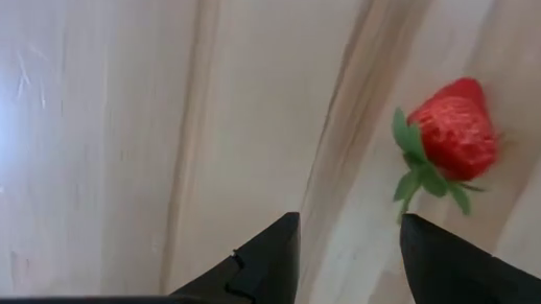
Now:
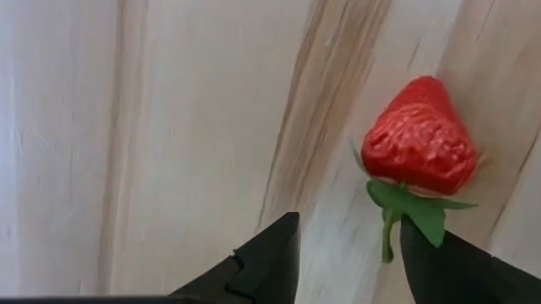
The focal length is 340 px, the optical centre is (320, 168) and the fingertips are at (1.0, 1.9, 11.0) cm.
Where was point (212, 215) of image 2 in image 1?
[266, 182]
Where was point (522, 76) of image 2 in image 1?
out of view
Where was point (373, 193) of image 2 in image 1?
[409, 164]
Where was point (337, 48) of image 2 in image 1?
[381, 40]
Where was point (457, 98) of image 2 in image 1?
[485, 87]
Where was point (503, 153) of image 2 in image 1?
[524, 136]
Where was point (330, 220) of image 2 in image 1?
[370, 185]
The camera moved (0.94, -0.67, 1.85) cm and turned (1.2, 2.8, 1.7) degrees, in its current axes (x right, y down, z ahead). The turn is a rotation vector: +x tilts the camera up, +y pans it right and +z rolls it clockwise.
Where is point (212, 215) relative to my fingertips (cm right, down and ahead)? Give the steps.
Match in image 1: (266, 182)
Lens distortion: small
Without the rotation = (266, 182) rotated by (-1.2, -2.8, -1.7) degrees = (249, 191)
Shift in x = 249 - 212 = 37 px
Pixels from centre = 249 - 320 = -71 px
Depth = (focal length * move right - pixels from centre * move ahead) / shift = (340 * 0.94 - (-71) * 1.85) / 37 = (319.6 - (-131.35)) / 37 = 450.95 / 37 = 12.2 cm
Right of the camera = (x - centre x) * depth / focal length = (212 - 320) * 12.2 / 340 = -3.9 cm
Down from the camera = (y - centre y) * depth / focal length = (215 - 168) * 12.2 / 340 = 1.7 cm
Offset = (right, down, depth) - fingertips = (-3.9, 1.7, 12.2) - (1.0, 1.9, 11.0) = (-4.9, -0.2, 1.2) cm
If I closed now, would that point be between the fingertips? maybe
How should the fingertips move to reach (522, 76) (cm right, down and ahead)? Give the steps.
Match in image 1: out of view, so can't triangulate
Depth: about 10.9 cm
Right of the camera = (x - centre x) * depth / focal length = (522 - 320) * 10.9 / 340 = 6.5 cm
Down from the camera = (y - centre y) * depth / focal length = (76 - 168) * 10.9 / 340 = -2.9 cm
Offset = (right, down, depth) - fingertips = (6.5, -2.9, 10.9) - (1.0, 1.9, 11.0) = (5.5, -4.8, -0.1) cm
If I closed now, would that point be between the fingertips? no
